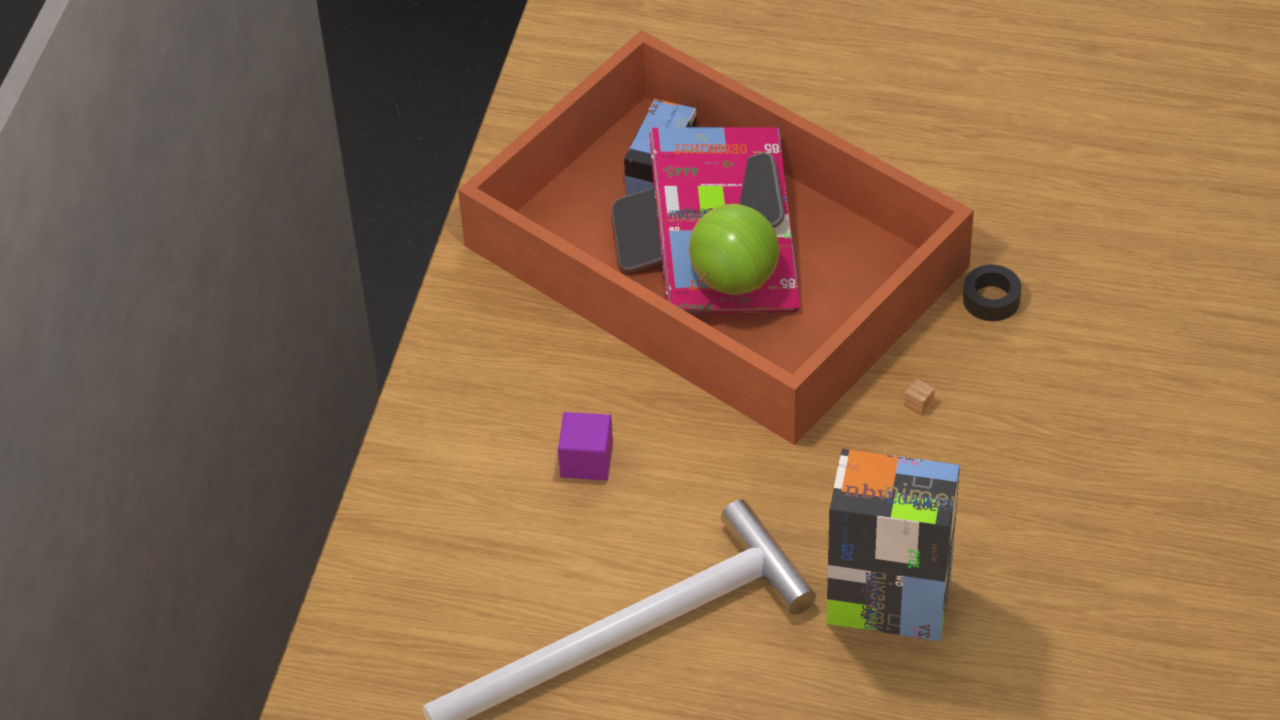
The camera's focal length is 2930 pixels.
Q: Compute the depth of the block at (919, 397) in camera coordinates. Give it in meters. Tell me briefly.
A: I'd say 2.53 m.
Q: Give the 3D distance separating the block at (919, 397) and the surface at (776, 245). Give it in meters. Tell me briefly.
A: I'd say 0.18 m.
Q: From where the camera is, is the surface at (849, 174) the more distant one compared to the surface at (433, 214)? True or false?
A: False
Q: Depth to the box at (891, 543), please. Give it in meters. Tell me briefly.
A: Around 2.30 m.
